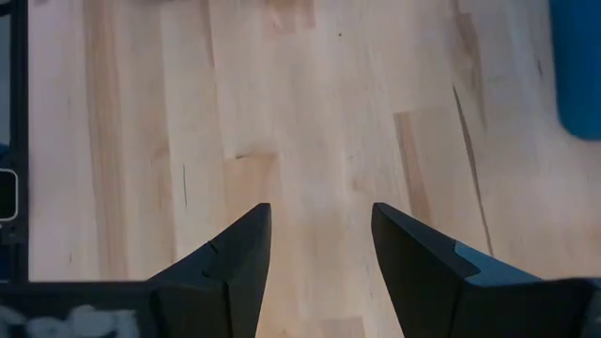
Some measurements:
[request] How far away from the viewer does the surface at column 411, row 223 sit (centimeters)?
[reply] About 8.7 cm
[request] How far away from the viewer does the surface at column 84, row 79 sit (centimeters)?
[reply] About 27.5 cm
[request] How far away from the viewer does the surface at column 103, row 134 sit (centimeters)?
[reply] About 26.4 cm
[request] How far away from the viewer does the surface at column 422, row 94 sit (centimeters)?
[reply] About 21.7 cm
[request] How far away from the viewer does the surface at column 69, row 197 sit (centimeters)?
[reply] About 26.3 cm
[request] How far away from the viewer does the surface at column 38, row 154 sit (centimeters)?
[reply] About 27.4 cm
